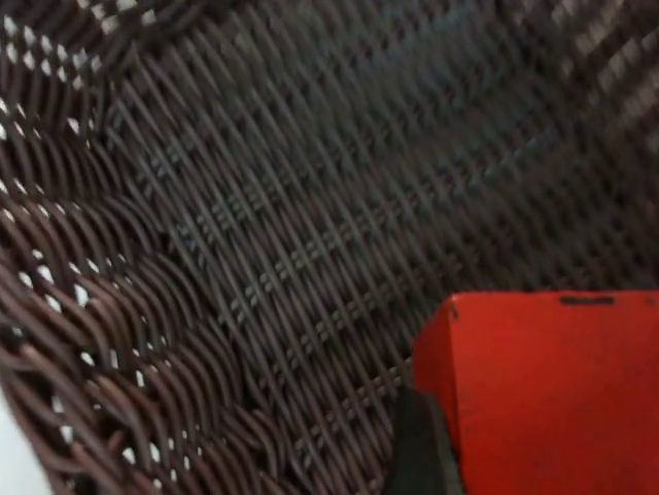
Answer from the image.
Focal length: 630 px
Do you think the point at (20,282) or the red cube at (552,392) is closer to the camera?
the red cube at (552,392)

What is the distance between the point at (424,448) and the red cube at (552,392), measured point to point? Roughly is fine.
2cm

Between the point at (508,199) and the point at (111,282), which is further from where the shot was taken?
the point at (508,199)

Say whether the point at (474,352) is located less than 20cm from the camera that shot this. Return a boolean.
true

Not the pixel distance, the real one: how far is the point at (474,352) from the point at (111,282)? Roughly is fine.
10cm

